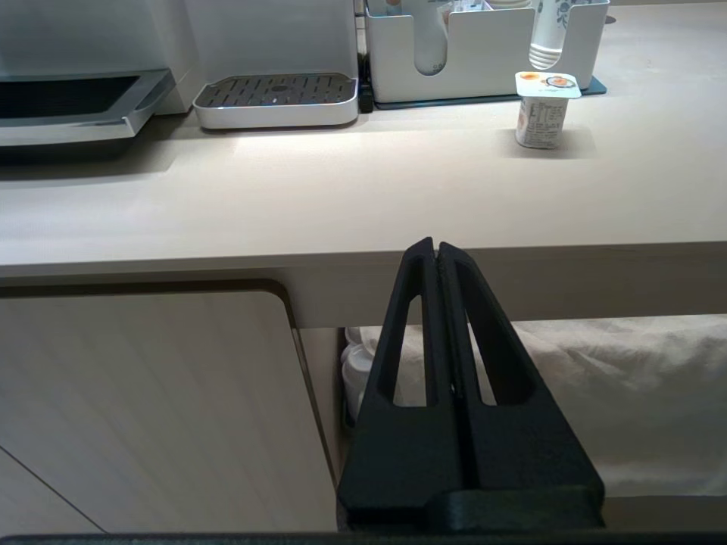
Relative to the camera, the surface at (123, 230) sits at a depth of 0.458 m.
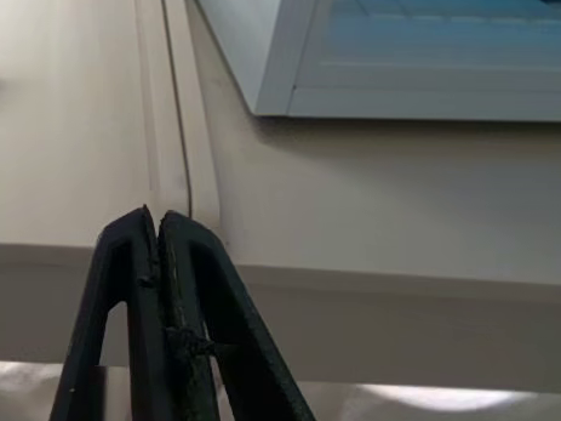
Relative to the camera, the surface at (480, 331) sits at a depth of 0.491 m.
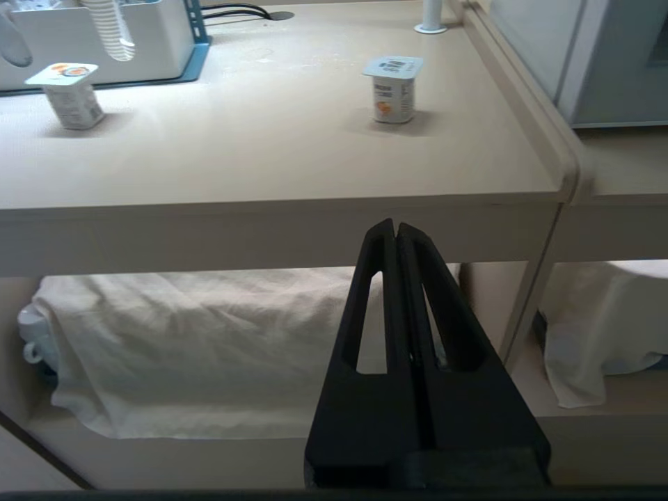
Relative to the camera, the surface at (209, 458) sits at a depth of 0.855 m.
